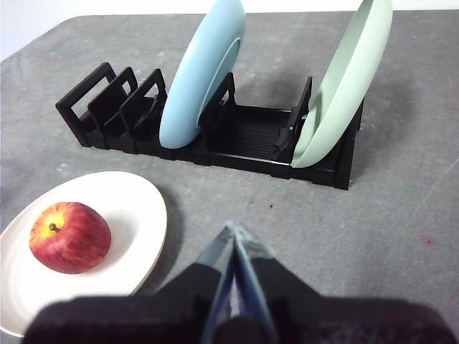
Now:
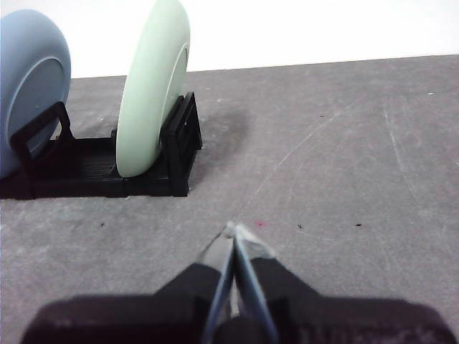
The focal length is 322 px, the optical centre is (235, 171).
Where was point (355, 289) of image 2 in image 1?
out of view
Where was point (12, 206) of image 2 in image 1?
[192, 170]
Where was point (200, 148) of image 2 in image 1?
[358, 129]
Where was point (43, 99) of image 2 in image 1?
[221, 77]
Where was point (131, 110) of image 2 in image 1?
[328, 129]
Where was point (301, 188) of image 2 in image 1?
out of view
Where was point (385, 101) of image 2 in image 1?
out of view
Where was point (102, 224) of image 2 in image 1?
[271, 206]
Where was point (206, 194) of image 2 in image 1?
[369, 192]
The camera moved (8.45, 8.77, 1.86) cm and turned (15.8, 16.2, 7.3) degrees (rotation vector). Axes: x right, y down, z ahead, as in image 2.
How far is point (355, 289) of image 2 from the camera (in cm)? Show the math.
Same point in image 1: out of view, so can't triangulate
Depth ≈ 24.2 cm
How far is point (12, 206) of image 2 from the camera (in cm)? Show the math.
Same point in image 1: (192, 170)
Lens distortion: small
Without the rotation = (192, 170) rotated by (-15.8, -16.2, -7.3) degrees = (95, 278)
Shift in x = 95 - 12 = 83 px
Pixels from centre = 95 - 235 = -140 px
Depth = (focal length × move right - pixels from centre × move ahead) / shift = (322 × 8.45 - (-140) × 1.86) / 83 = (2720.9 - (-260.4)) / 83 = 2981.3 / 83 = 35.9 cm
